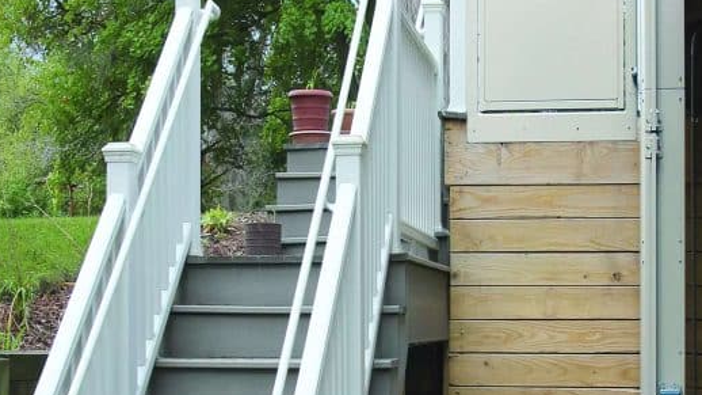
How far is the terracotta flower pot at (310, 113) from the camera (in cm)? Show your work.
Endpoints: (310, 88), (310, 144)
True size ~ 28.0 cm
Size in the image = 144 - 88 = 56 px
Focal length ~ 1440 px
Depth = focal length * true size / size in the image = 1440 * 28.0 / 56 = 720.0 cm
